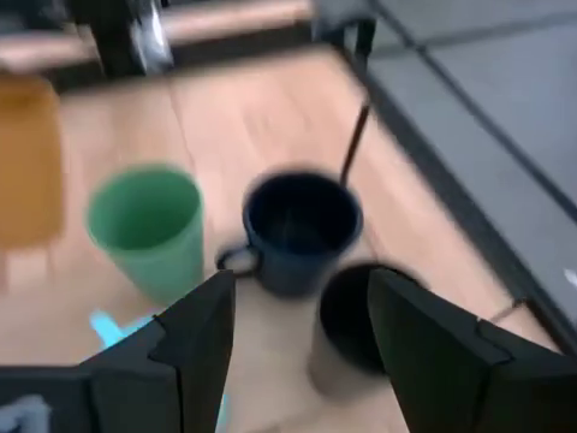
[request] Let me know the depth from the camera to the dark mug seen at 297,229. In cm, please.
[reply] 41.1 centimeters
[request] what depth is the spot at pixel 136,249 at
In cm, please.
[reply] 34.5 centimeters
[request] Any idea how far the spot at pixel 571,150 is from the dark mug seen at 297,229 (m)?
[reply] 1.912 meters
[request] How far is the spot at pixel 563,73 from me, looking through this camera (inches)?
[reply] 84.6 inches
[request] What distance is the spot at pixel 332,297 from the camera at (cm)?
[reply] 26.3 centimeters
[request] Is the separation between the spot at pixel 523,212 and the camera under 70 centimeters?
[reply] no
